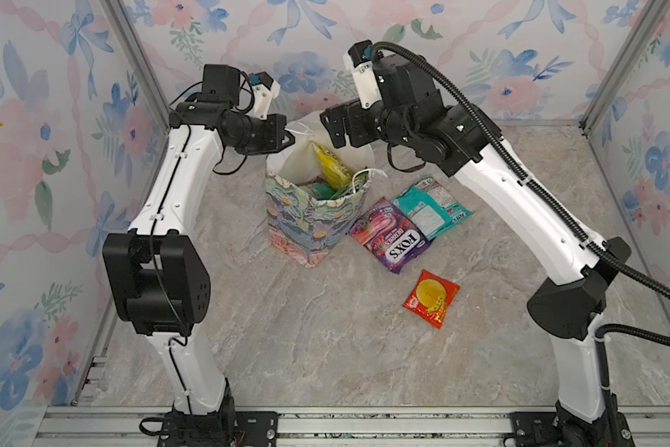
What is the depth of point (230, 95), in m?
0.71
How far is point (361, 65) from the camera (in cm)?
62.8
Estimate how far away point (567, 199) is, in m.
1.08
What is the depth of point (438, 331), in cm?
87.0
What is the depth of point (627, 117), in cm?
112.3
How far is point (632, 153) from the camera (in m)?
1.09
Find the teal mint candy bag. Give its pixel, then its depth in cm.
(432, 214), 101.1 cm
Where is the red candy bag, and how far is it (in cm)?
(431, 297), 90.0 cm
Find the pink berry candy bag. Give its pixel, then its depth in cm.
(385, 231), 98.3 cm
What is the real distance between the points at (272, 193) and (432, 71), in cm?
42.2
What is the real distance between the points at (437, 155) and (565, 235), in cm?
16.8
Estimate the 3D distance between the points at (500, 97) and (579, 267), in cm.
80.4
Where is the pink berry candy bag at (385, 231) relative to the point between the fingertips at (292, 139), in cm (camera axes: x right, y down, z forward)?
19.2, 19.8, 10.6
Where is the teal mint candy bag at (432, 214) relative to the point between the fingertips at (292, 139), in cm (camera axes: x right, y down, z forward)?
30.2, 16.3, 13.4
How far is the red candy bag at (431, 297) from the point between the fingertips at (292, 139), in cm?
42.8
